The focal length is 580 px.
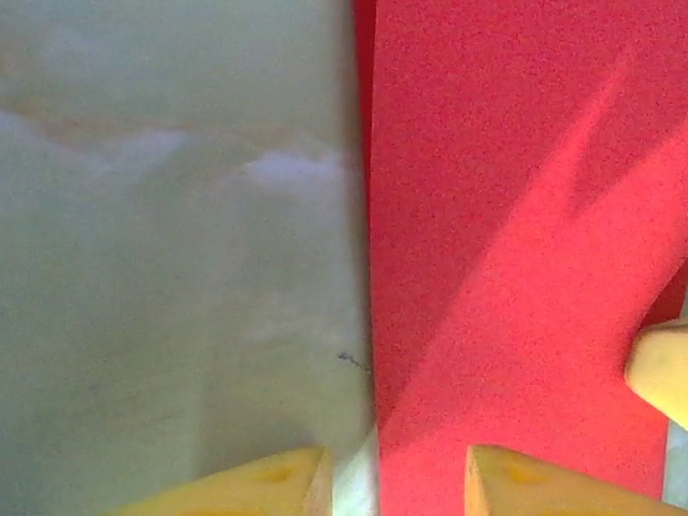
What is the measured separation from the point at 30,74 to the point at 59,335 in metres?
0.029

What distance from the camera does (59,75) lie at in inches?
2.54

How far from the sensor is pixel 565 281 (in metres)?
0.118

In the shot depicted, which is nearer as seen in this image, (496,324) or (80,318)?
(80,318)

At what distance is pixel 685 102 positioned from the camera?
0.416 ft

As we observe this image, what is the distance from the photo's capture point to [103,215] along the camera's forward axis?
2.76 inches

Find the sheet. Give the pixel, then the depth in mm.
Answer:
(538, 169), 106 mm

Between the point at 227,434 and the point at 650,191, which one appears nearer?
the point at 227,434

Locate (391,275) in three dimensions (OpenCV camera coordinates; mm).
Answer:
(8, 3, 94)

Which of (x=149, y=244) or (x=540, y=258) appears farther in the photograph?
(x=540, y=258)

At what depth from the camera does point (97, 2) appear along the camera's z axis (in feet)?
0.213

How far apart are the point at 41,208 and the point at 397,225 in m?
0.049

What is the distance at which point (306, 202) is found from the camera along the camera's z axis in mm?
83

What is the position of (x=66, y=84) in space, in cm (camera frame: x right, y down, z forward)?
(-3.0, -1.9, 6.5)

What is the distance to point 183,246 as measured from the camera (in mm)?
76

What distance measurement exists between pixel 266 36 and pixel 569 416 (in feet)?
0.347

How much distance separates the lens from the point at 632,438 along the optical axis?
0.486 feet

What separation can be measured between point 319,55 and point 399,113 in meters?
0.015
